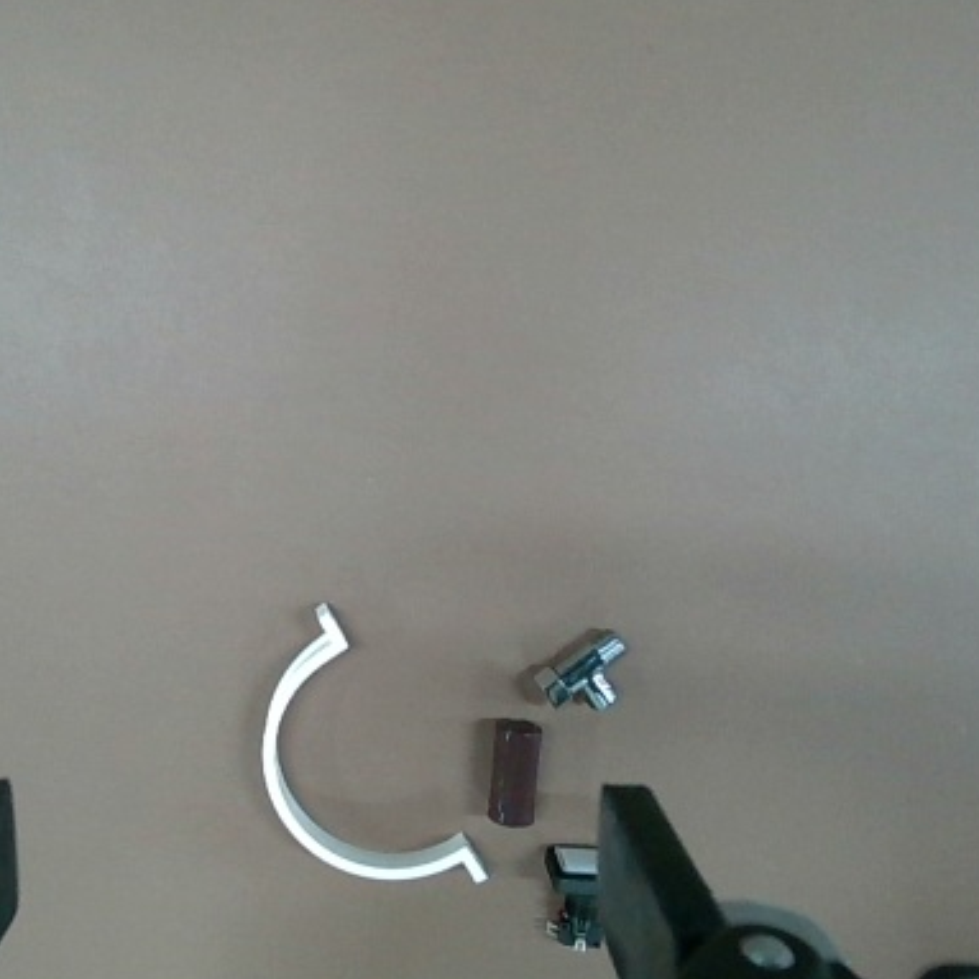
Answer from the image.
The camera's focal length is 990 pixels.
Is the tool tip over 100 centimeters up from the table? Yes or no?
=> no
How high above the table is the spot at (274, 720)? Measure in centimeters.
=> 1.6 centimeters
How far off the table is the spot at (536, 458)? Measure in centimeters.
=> 0.0 centimeters
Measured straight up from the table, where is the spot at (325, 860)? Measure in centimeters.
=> 1.9 centimeters
